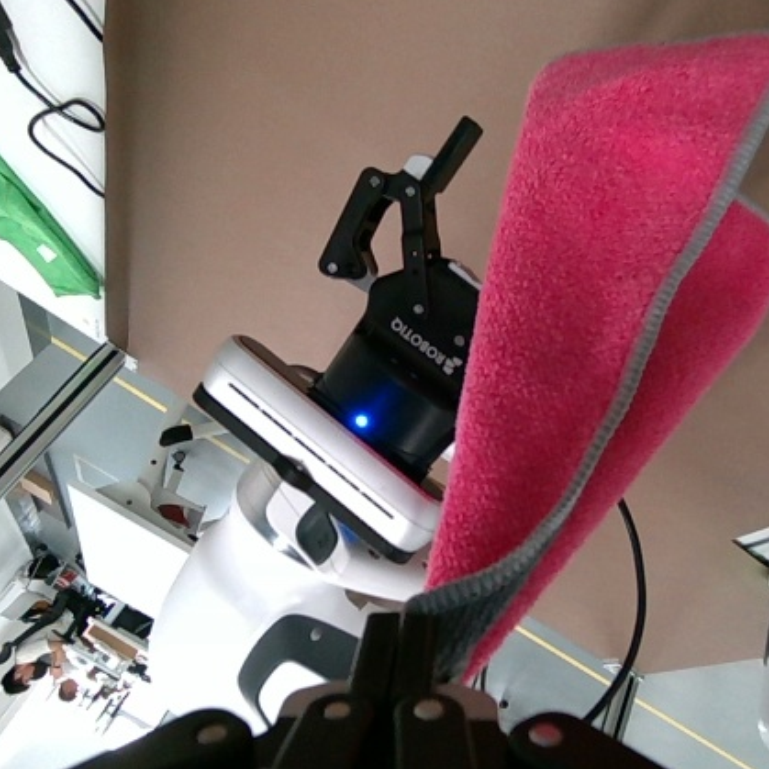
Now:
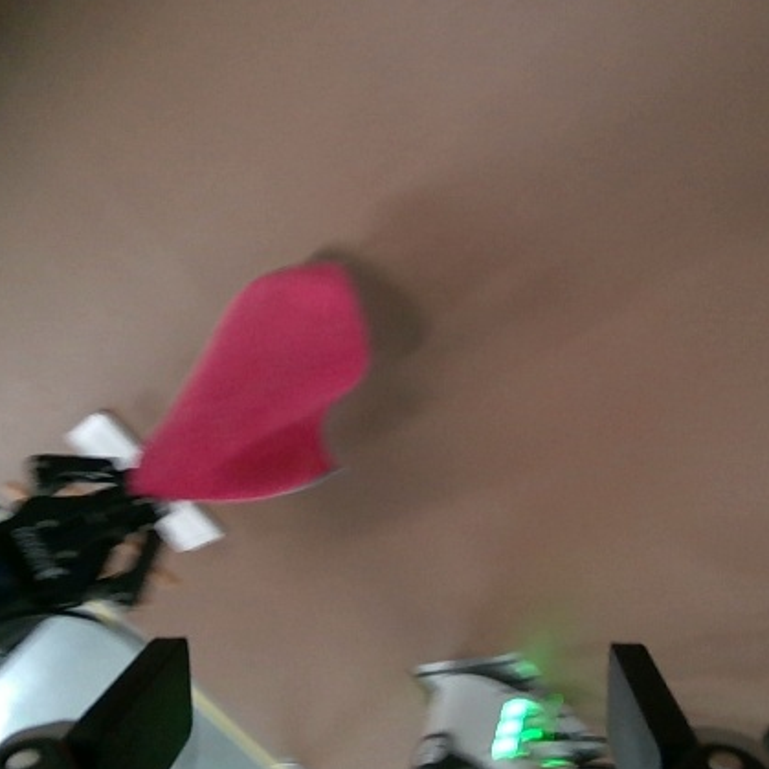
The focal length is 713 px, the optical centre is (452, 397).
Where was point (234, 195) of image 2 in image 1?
[410, 41]
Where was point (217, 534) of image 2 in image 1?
hidden
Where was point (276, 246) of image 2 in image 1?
[471, 84]
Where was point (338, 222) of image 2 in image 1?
[535, 19]
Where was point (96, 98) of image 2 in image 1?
out of view
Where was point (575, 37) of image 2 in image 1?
out of view
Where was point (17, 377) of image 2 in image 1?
[267, 336]
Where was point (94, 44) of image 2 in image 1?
out of view
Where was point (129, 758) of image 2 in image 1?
on the gripper
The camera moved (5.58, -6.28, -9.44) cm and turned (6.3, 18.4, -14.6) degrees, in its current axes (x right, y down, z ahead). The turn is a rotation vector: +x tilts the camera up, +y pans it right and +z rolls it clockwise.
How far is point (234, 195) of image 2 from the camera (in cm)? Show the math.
Same point in image 1: (410, 41)
Lens distortion: small
Corrected for the turn = (410, 41) rotated by (-6.3, -18.4, 14.6) degrees = (263, 90)
Disparity in y = 90 − 195 = -105 px
Pixels from centre = 90 − 397 = -307 px
Depth = (focal length × move down − pixels from centre × move ahead) / disparity = (713 × (-6.28) − (-307) × (-9.44)) / (-105) = (-4477.64 − 2898.08) / (-105) = -7375.72 / (-105) = 70.2 cm
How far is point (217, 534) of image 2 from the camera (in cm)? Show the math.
Same point in image 1: hidden, so can't triangulate
Depth by eye ≈ 107.7 cm
